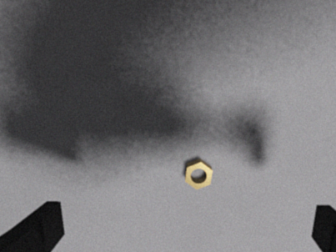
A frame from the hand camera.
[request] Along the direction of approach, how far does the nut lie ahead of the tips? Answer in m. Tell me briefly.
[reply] The nut: 0.059 m.
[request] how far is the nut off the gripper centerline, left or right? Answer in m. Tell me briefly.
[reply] From here, 0.005 m to the right.
